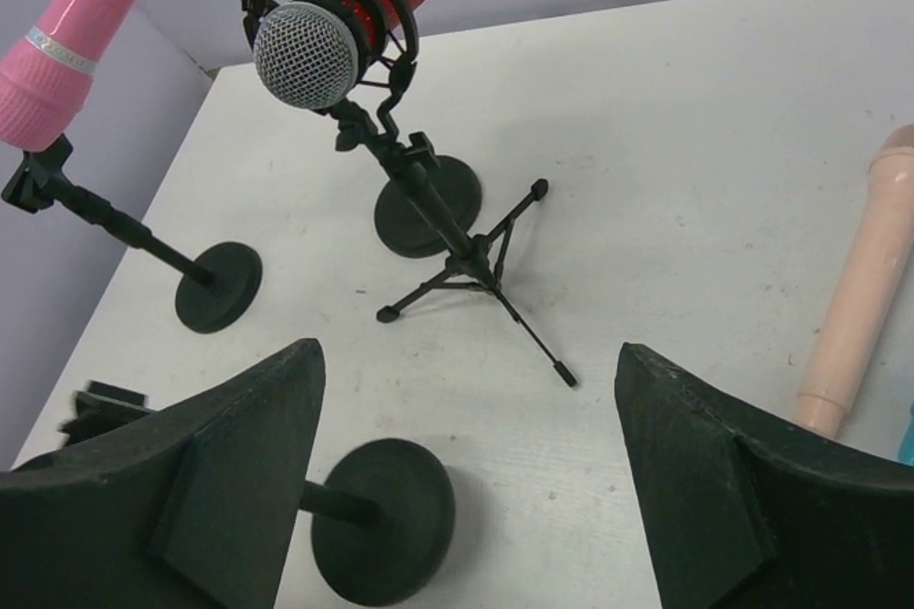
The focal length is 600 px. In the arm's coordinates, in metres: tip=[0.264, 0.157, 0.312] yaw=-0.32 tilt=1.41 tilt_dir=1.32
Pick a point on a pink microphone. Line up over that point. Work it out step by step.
Pink microphone: at (41, 80)
Where the gripper would land: (652, 521)
Gap right in the picture ≈ -0.273 m
Gap up in the picture ≈ 0.213 m
Picture right, in the arm's axes = (cos(yaw), sin(yaw)) = (cos(-0.32), sin(-0.32)) = (0.949, -0.315)
Picture up, in the arm's axes = (-sin(yaw), cos(yaw)) = (0.315, 0.949)
Move = gap right * picture right + gap up * picture up = -0.273 * (0.949, -0.315) + 0.213 * (0.315, 0.949) = (-0.192, 0.288) m
New position = tip + move = (0.264, 0.157) + (-0.192, 0.288) = (0.072, 0.445) m
Distance to move = sqrt((-0.192)^2 + 0.288^2) = 0.346 m
Lined up before moving (within 0.02 m)? 0.346 >= 0.02, so no
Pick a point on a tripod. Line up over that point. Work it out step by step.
Tripod: at (410, 162)
Where the gripper would land: (652, 521)
Gap right in the picture ≈ -0.097 m
Gap up in the picture ≈ 0.193 m
Picture right, in the arm's axes = (cos(yaw), sin(yaw)) = (cos(-0.32), sin(-0.32)) = (0.949, -0.315)
Picture up, in the arm's axes = (-sin(yaw), cos(yaw)) = (0.315, 0.949)
Move = gap right * picture right + gap up * picture up = -0.097 * (0.949, -0.315) + 0.193 * (0.315, 0.949) = (-0.031, 0.214) m
New position = tip + move = (0.264, 0.157) + (-0.031, 0.214) = (0.233, 0.371) m
Distance to move = sqrt((-0.031)^2 + 0.214^2) = 0.216 m
Lined up before moving (within 0.02 m)? 0.216 >= 0.02, so no
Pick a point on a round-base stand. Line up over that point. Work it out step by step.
Round-base stand: at (377, 561)
Where the gripper would land: (652, 521)
Gap right in the picture ≈ -0.178 m
Gap up in the picture ≈ -0.023 m
Picture right, in the arm's axes = (cos(yaw), sin(yaw)) = (cos(-0.32), sin(-0.32)) = (0.949, -0.315)
Picture up, in the arm's axes = (-sin(yaw), cos(yaw)) = (0.315, 0.949)
Move = gap right * picture right + gap up * picture up = -0.178 * (0.949, -0.315) + (-0.023) * (0.315, 0.949) = (-0.176, 0.034) m
New position = tip + move = (0.264, 0.157) + (-0.176, 0.034) = (0.088, 0.191) m
Distance to move = sqrt((-0.176)^2 + 0.034^2) = 0.179 m
Lined up before moving (within 0.02 m)? 0.179 >= 0.02, so no
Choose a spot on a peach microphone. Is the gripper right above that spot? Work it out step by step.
Peach microphone: at (911, 162)
Where the gripper would land: (652, 521)
Gap right in the picture ≈ 0.208 m
Gap up in the picture ≈ 0.210 m
Picture right, in the arm's axes = (cos(yaw), sin(yaw)) = (cos(-0.32), sin(-0.32)) = (0.949, -0.315)
Picture up, in the arm's axes = (-sin(yaw), cos(yaw)) = (0.315, 0.949)
Move = gap right * picture right + gap up * picture up = 0.208 * (0.949, -0.315) + 0.210 * (0.315, 0.949) = (0.264, 0.134) m
New position = tip + move = (0.264, 0.157) + (0.264, 0.134) = (0.528, 0.291) m
Distance to move = sqrt(0.264^2 + 0.134^2) = 0.296 m
Lined up (within 0.02 m)? 0.296 >= 0.02, so no
